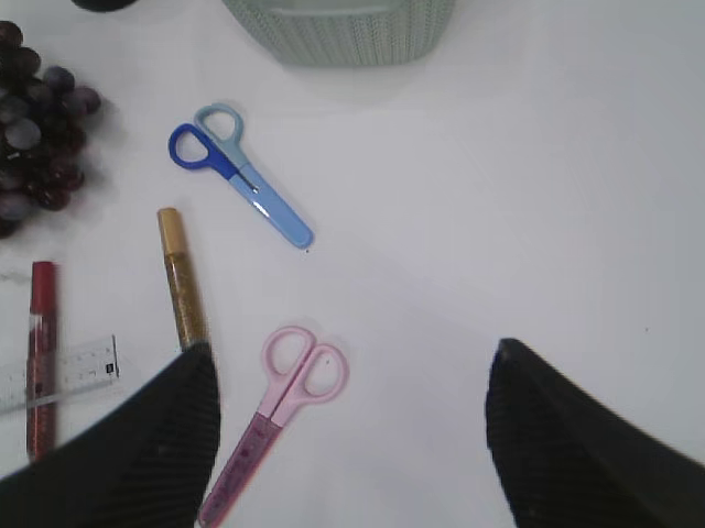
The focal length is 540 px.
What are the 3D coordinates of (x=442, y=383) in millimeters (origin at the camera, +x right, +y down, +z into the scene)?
(51, 82, 315)

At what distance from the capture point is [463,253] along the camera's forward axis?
1.088ft

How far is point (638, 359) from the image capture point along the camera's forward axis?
306mm

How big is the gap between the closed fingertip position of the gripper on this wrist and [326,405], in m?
0.21

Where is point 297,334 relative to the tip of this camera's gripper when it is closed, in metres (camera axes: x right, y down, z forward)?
(-0.034, 0.031, 0.210)

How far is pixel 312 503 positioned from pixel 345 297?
11.8 cm

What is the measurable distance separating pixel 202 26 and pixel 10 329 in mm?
245

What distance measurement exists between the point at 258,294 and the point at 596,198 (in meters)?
0.22

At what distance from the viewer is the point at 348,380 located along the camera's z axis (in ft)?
1.06

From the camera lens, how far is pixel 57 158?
1.114ft

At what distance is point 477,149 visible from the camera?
0.35m

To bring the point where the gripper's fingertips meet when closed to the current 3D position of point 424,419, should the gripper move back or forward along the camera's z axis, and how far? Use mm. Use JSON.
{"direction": "forward", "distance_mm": 191}

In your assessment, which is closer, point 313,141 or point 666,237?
point 666,237

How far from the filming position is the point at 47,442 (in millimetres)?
327

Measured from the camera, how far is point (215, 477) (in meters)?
0.32

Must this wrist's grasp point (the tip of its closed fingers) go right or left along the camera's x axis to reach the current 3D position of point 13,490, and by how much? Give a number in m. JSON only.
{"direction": "left", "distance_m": 0.041}

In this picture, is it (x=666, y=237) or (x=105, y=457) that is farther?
(x=666, y=237)

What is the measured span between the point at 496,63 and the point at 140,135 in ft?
0.81

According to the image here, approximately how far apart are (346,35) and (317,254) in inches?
5.21

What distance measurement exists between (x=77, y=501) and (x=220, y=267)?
28.9 centimetres

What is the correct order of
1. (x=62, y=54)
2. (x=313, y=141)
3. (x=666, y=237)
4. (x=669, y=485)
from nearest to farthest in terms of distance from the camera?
1. (x=669, y=485)
2. (x=666, y=237)
3. (x=313, y=141)
4. (x=62, y=54)

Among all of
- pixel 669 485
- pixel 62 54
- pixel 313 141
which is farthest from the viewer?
pixel 62 54

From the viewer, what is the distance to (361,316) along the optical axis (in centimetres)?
33.0

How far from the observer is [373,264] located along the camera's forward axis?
1.105ft

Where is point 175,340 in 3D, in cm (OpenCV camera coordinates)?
(-11.2, 6.1, 34.0)

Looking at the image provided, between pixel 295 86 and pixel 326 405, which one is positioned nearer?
pixel 326 405

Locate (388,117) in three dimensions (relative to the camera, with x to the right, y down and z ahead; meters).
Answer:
(0.022, -0.084, 0.360)
